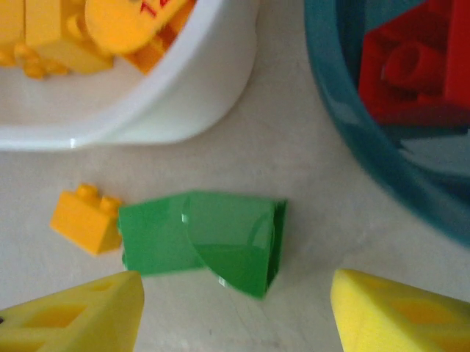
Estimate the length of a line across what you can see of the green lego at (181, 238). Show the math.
True span ≈ 6.9 cm
Endpoints: (121, 232), (280, 250)
Span in pixels = sqrt((280 - 121)^2 + (250 - 232)^2) = 160 px
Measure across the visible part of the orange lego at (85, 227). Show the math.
True span ≈ 2.5 cm
Endpoints: (77, 245), (102, 196)
Span in pixels = sqrt((102 - 77)^2 + (245 - 196)^2) = 55 px
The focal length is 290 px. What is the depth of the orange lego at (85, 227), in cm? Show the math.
Distance = focal length * true span / span in pixels = 290 * 2.5 / 55 = 13.2 cm
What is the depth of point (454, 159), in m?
0.10
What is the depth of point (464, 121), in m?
0.09
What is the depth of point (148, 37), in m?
0.10
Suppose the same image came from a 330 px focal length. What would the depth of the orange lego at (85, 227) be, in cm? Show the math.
Distance = focal length * true span / span in pixels = 330 * 2.5 / 55 = 15.0 cm
